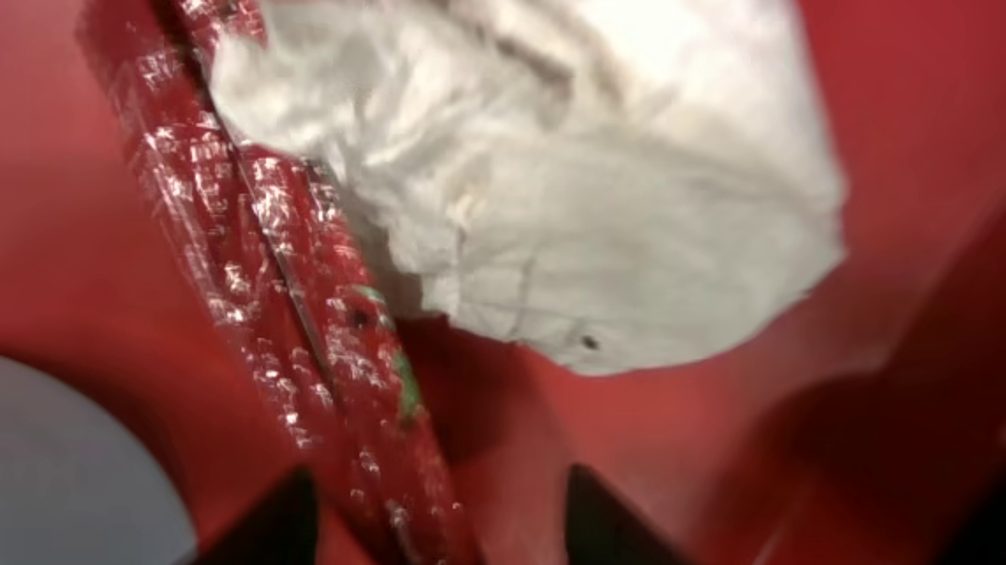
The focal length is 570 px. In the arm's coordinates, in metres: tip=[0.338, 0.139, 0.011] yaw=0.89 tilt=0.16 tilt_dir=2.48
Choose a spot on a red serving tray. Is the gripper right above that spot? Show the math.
Red serving tray: at (804, 454)
Spot straight below the gripper: (440, 423)
Error right in the image ≈ 0.073 m
Error up in the image ≈ -0.006 m
Image right, in the arm's axes = (cos(yaw), sin(yaw)) = (cos(0.89), sin(0.89)) = (0.629, 0.777)
Image up, in the arm's axes = (-sin(yaw), cos(yaw)) = (-0.777, 0.629)
Move = error right × image right + error up × image up = 0.073 × (0.629, 0.777) + (-0.006) × (-0.777, 0.629) = (0.051, 0.053) m
Goal = tip + move = (0.338, 0.139) + (0.051, 0.053) = (0.389, 0.192) m
Distance to move = √(0.051² + 0.053²) = 0.074 m
Lined up (within 0.02 m)? 0.074 ≥ 0.02, so no
